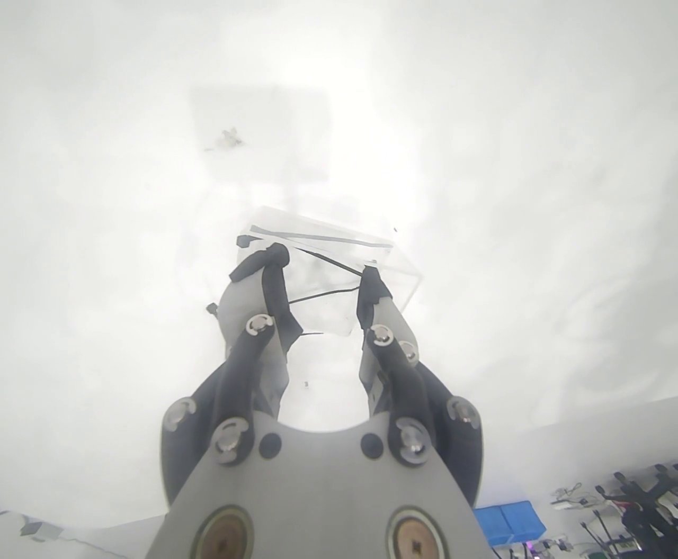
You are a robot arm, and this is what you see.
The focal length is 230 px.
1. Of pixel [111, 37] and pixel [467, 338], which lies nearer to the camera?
Pixel [111, 37]
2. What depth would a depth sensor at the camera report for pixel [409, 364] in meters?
0.083 metres
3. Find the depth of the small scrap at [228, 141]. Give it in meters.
0.124 metres
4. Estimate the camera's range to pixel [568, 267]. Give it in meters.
0.179 metres
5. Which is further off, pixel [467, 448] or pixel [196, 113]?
Pixel [196, 113]
